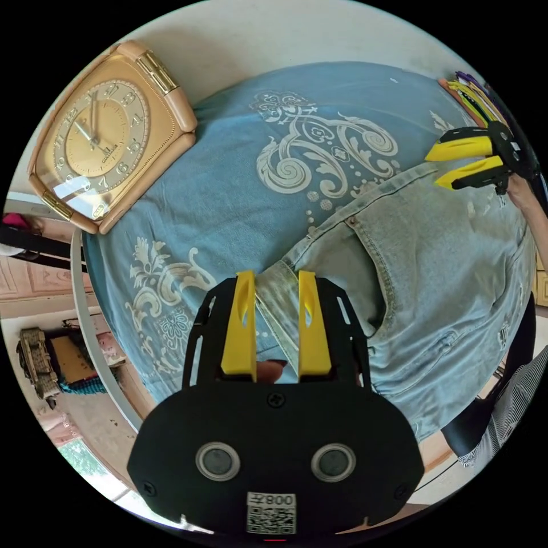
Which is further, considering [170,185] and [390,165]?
[170,185]

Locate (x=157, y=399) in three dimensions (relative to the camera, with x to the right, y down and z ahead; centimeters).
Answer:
(-33.2, 33.7, 29.8)

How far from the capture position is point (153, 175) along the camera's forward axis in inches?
10.14

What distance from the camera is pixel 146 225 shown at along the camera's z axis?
10.88 inches

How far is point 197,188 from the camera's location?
0.829ft

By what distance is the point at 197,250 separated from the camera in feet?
0.840

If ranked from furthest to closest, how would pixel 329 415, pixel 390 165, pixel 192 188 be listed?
pixel 192 188
pixel 390 165
pixel 329 415

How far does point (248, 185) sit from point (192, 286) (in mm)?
196

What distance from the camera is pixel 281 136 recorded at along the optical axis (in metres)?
0.223

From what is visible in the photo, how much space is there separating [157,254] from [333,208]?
33.4cm

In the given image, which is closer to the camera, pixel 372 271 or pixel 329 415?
pixel 329 415

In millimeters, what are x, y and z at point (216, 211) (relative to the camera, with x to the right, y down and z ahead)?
(-101, -115, 248)

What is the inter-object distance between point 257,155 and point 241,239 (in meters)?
0.156

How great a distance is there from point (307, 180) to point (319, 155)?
0.056m

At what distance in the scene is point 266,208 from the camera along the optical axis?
0.235 m

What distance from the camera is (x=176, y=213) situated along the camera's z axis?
0.262 metres

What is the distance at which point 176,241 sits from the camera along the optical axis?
26.3 centimetres

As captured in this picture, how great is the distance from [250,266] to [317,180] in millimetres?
172

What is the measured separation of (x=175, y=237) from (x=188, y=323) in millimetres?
163

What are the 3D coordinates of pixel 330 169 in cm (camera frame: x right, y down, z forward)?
(8.7, -17.6, 21.4)

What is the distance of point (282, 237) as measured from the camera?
23.3 cm

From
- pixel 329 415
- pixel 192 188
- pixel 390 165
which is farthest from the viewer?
pixel 192 188
